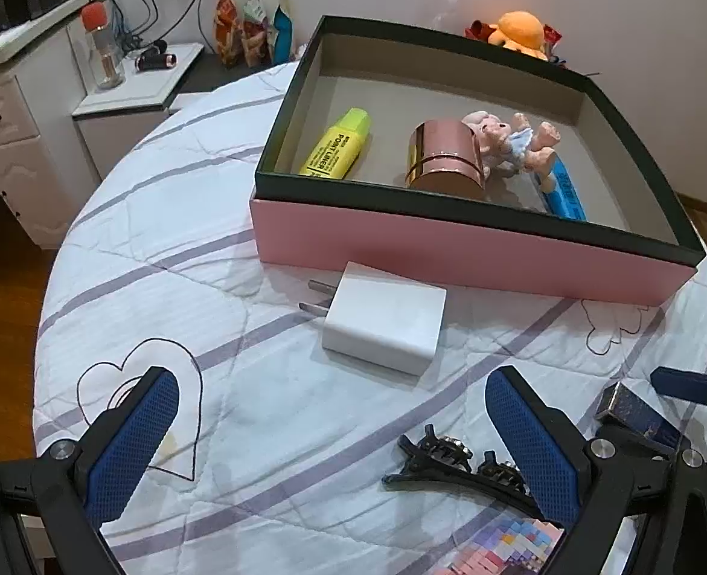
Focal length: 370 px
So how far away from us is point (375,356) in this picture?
Approx. 16.3 centimeters
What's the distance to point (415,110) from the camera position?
Approx. 28.6 centimeters
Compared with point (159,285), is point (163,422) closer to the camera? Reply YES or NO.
YES
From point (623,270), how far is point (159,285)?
Approx. 26.2 centimeters
